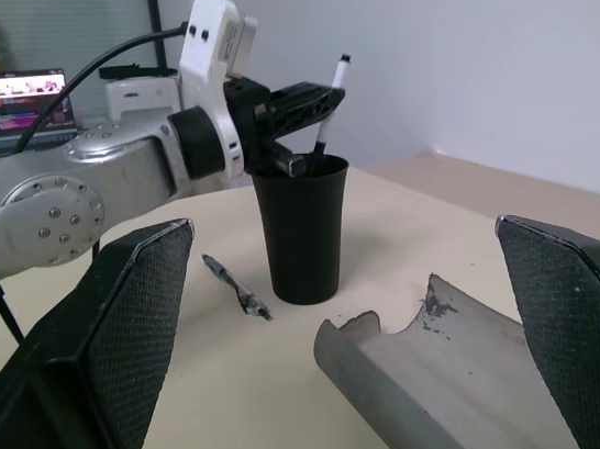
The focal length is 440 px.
Query: Given the point at (x=92, y=416) and the cup at pixel (x=302, y=228), return the one farther from the camera.
Result: The cup at pixel (x=302, y=228).
Query: depth check: the point at (x=120, y=269) vs the point at (x=346, y=326), which is farther
Result: The point at (x=346, y=326).
Query: The point at (x=195, y=41) is how far from the camera?
Result: 26cm.
Query: What's the range from the camera to the point at (x=584, y=282)?
Result: 7cm.
Query: Hey, which is nearer the camera, the point at (x=181, y=259) or the point at (x=408, y=349)?
Result: The point at (x=181, y=259).
